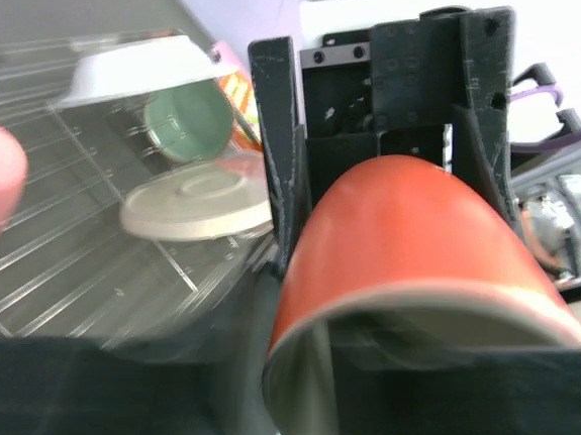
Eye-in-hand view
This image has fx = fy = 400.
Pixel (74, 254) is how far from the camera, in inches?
~16.4 in.

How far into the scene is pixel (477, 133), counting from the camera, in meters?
~0.162 m.

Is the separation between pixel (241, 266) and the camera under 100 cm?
Yep.

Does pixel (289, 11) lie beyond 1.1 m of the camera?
Nope.

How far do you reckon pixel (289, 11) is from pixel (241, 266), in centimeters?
~51.8 cm.

